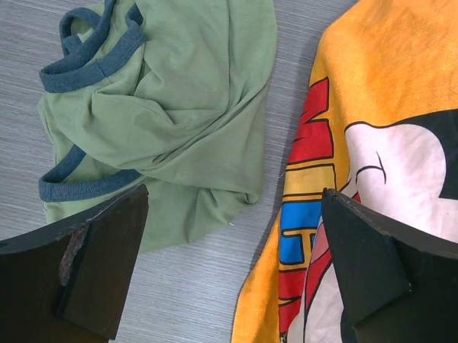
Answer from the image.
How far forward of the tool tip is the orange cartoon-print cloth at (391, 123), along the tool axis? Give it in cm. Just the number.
7.1
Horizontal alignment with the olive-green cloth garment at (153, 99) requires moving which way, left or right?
left
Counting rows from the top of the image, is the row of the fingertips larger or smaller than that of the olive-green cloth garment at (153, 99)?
larger
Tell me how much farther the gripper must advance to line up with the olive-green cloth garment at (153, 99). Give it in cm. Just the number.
12.5
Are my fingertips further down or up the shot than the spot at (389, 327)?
up
